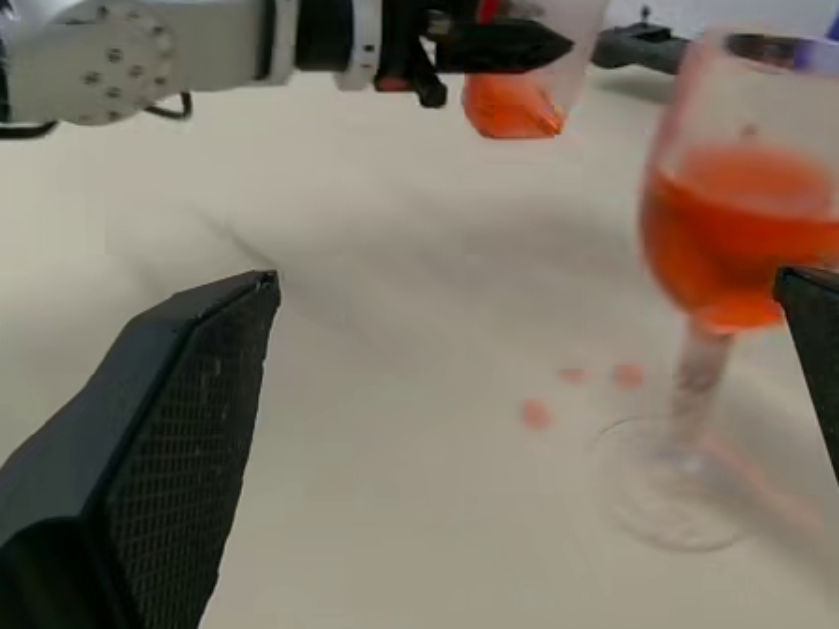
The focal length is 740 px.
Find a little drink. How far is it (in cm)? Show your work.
Pixel: (514, 109)
Endpoints: (463, 106), (553, 106)
Apparent size = 553 - 463 = 90 px
Actual size ~ 5.2 cm
Depth = focal length * actual size / apparent size = 740 * 5.2 / 90 = 42.8 cm
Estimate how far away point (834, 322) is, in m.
0.090
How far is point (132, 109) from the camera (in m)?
0.317
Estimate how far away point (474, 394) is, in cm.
34.6
